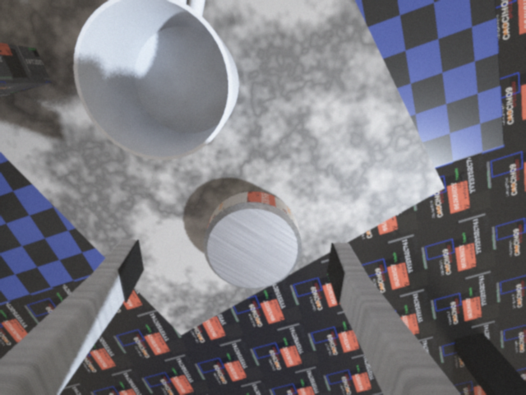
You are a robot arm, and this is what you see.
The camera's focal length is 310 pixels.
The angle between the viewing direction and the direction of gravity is 21°.
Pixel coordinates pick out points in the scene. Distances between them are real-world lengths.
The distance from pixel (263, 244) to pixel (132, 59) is 0.175m.
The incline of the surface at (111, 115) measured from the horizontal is 89°.
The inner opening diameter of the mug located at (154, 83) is 0.082m.
